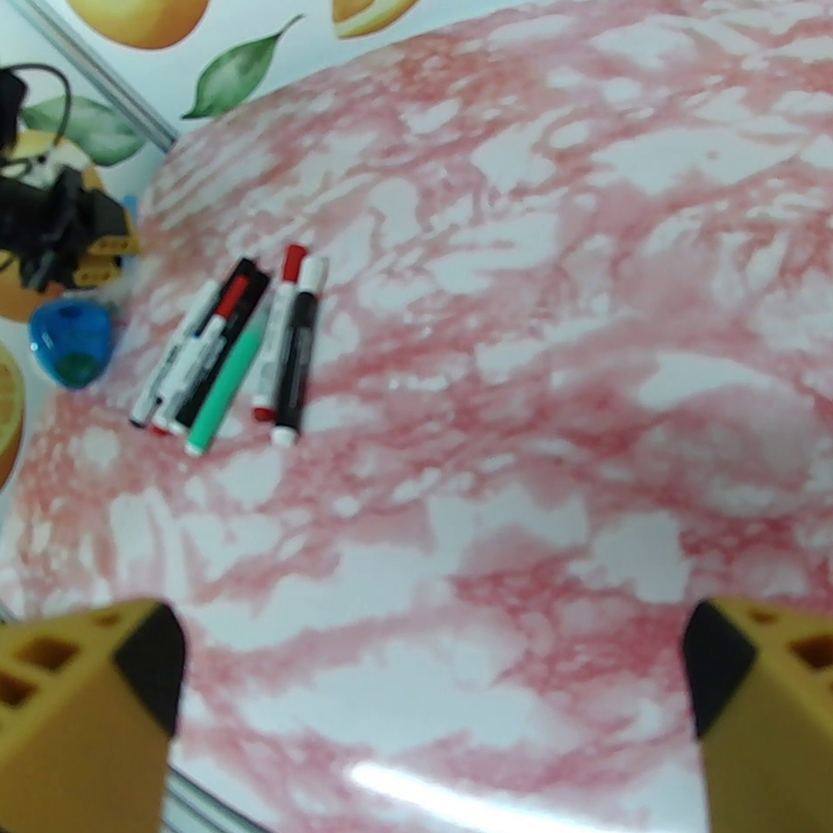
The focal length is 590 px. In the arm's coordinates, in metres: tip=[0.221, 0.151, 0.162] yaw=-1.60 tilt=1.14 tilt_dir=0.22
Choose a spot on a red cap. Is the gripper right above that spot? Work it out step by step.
Red cap: at (295, 252)
Where the gripper would land: (623, 673)
Offset right in the image ≈ -0.193 m
Offset up in the image ≈ 0.301 m
Image right, in the arm's axes = (cos(yaw), sin(yaw)) = (cos(-1.60), sin(-1.60)) = (-0.029, -1.000)
Image up, in the arm's axes = (-sin(yaw), cos(yaw)) = (1.000, -0.029)
Move = offset right * image right + offset up * image up = -0.193 * (-0.029, -1.000) + 0.301 * (1.000, -0.029) = (0.307, 0.184) m
Target = tip + move = (0.221, 0.151) + (0.307, 0.184) = (0.528, 0.335) m
Length of the move = sqrt(0.307^2 + 0.184^2) = 0.358 m
Lined up (within 0.02 m)? 0.358 >= 0.02, so no
